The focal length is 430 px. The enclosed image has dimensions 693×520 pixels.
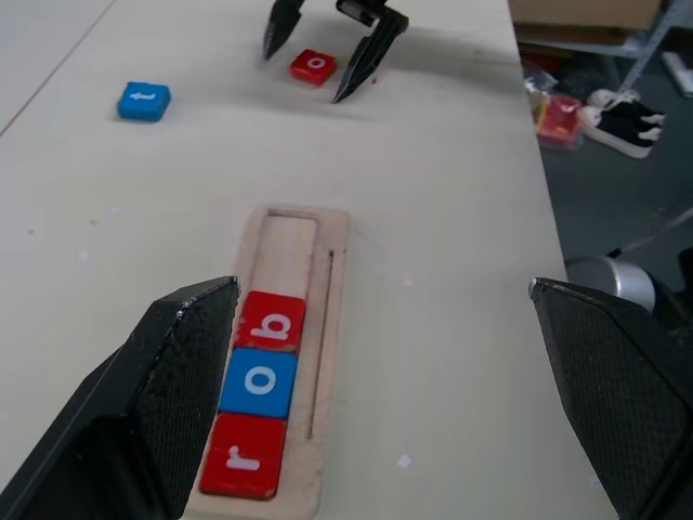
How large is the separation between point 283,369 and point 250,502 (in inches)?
2.21

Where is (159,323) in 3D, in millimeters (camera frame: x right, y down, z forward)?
(-31, 10, 71)

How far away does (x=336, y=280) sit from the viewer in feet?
0.782

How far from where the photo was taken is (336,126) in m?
0.315

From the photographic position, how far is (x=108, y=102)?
0.311m

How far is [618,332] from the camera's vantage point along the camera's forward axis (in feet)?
0.232

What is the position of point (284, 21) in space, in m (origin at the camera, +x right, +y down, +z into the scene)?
(-0.049, -0.188, 0.330)

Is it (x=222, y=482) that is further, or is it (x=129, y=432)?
(x=222, y=482)

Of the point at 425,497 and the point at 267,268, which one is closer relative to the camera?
the point at 425,497

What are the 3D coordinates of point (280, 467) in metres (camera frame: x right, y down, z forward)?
(-0.028, 0.088, 0.181)

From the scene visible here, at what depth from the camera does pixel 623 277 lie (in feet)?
1.172

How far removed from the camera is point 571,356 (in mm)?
85

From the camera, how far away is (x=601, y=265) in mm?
381

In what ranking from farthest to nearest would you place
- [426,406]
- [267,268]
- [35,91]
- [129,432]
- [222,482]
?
[35,91], [267,268], [426,406], [222,482], [129,432]

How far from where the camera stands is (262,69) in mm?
346

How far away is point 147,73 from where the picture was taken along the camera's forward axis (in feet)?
1.093

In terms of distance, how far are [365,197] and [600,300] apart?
0.208 meters

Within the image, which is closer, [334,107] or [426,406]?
[426,406]

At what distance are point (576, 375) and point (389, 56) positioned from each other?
35.2 centimetres

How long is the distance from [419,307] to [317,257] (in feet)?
0.209

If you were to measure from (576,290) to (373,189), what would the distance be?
0.206 metres

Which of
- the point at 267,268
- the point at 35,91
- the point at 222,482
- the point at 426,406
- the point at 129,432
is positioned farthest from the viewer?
the point at 35,91

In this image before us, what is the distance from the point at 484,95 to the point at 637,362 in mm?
332
